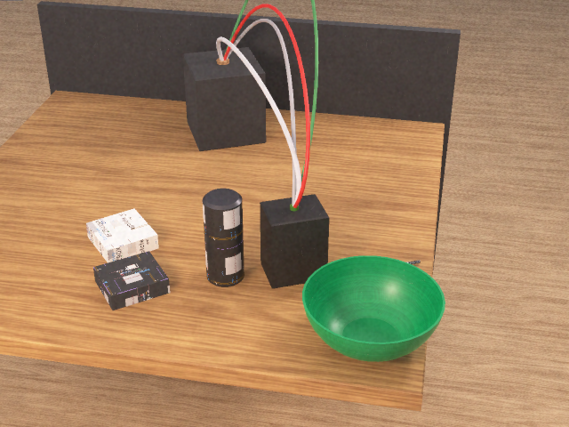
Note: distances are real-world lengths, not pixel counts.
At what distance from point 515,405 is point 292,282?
0.892 m

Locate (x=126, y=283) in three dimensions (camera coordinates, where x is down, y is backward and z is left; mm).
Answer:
(94, -1188, 214)

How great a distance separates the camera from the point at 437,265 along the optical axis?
2330 mm

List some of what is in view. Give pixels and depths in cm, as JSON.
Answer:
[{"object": "bowl", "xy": [372, 307], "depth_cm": 117.1}, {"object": "can", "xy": [223, 237], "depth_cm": 117.2}]

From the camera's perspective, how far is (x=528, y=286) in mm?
2255

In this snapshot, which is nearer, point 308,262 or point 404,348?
point 404,348

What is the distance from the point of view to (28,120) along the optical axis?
5.435 ft

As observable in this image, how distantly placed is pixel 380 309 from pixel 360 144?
0.481 m

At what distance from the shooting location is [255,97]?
1527 millimetres

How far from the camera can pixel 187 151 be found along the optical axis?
1.555 m

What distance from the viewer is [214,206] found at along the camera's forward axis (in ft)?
3.777

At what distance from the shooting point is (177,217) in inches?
54.08

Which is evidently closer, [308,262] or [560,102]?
[308,262]

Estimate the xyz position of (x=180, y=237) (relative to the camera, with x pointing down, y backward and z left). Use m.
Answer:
(0.037, -1.326, 0.156)

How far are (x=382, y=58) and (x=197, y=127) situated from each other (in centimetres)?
36.4

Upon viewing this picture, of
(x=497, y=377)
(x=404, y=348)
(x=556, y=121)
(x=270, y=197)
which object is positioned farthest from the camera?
(x=556, y=121)

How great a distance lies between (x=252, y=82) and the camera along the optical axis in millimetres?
1510

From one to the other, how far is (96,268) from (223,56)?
521 millimetres
